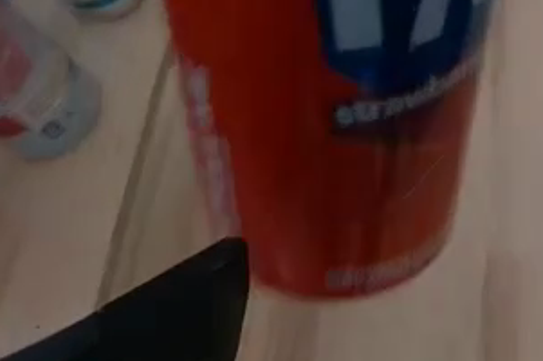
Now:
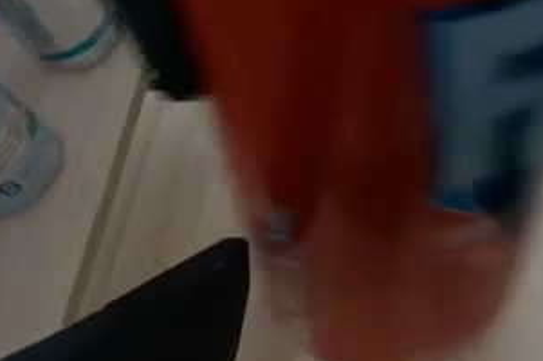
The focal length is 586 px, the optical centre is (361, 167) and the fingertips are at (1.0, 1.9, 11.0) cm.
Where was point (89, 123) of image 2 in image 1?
[123, 69]
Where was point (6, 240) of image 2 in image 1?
[51, 181]
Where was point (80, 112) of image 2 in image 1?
[114, 59]
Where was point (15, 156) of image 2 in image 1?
[57, 97]
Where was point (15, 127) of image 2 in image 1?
[56, 70]
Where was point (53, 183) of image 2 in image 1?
[93, 126]
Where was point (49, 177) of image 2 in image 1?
[90, 120]
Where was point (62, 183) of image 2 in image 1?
[102, 126]
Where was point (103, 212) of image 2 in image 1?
[141, 152]
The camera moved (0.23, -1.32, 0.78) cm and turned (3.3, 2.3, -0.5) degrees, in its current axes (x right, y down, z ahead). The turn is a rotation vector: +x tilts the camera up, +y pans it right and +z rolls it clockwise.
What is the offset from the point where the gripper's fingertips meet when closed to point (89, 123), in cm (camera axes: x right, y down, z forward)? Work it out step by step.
Same point in image 1: (123, 69)
Lens distortion: small
With the camera's turn undone = (123, 69) rotated by (-3.3, -2.3, 0.5) degrees = (98, 100)
Shift in y = 100 - 123 = -23 px
Pixels from centre = 100 - 167 = -67 px
Depth = (focal length · move down - pixels from centre · move ahead) / shift = (586 · (-1.32) - (-67) · 0.78) / (-23) = (-773.52 - (-52.26)) / (-23) = -721.26 / (-23) = 31.4 cm
Right of the camera = (x - centre x) · depth / focal length = (89 - 361) · 31.4 / 586 = -14.6 cm
Down from the camera = (y - centre y) · depth / focal length = (123 - 167) · 31.4 / 586 = -2.4 cm
From the fingertips = (right, down, depth) - fingertips = (-14.6, -2.4, 31.4) - (1.0, 1.9, 11.0) = (-15.6, -4.3, 20.4) cm
Would closing now pinch that exact spot? no
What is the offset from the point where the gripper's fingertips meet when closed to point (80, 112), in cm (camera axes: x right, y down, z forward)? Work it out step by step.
Same point in image 1: (114, 59)
Lens distortion: small
With the camera's turn undone = (114, 59) rotated by (-3.3, -2.3, 0.5) degrees = (89, 90)
Shift in y = 90 - 112 = -22 px
Pixels from centre = 90 - 167 = -77 px
Depth = (focal length · move down - pixels from centre · move ahead) / shift = (586 · (-1.32) - (-77) · 0.78) / (-22) = (-773.52 - (-60.06)) / (-22) = -713.46 / (-22) = 32.4 cm
Right of the camera = (x - centre x) · depth / focal length = (80 - 361) · 32.4 / 586 = -15.5 cm
Down from the camera = (y - centre y) · depth / focal length = (112 - 167) · 32.4 / 586 = -3.0 cm
From the fingertips = (right, down, depth) - fingertips = (-15.5, -3.0, 32.4) - (1.0, 1.9, 11.0) = (-16.5, -4.9, 21.4) cm
Would closing now pinch that exact spot? no
